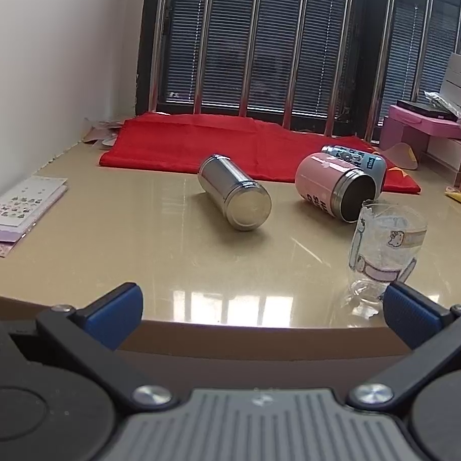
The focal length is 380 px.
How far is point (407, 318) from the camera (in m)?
0.118
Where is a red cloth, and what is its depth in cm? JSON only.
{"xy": [152, 141], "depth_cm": 79.5}
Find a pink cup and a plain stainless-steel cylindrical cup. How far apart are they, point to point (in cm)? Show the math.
Pink cup: pixel (334, 184), depth ≈ 54.8 cm
Plain stainless-steel cylindrical cup: pixel (244, 202), depth ≈ 48.7 cm
Offset in the image plane ≈ 13.0 cm
Depth offset = 54.8 - 48.7 = 6.1 cm
Total distance = √(offset in the image plane² + depth offset²) = √(13.0² + 6.1²) = 14.4 cm
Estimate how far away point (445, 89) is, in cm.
106.6
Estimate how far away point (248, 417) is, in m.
0.054
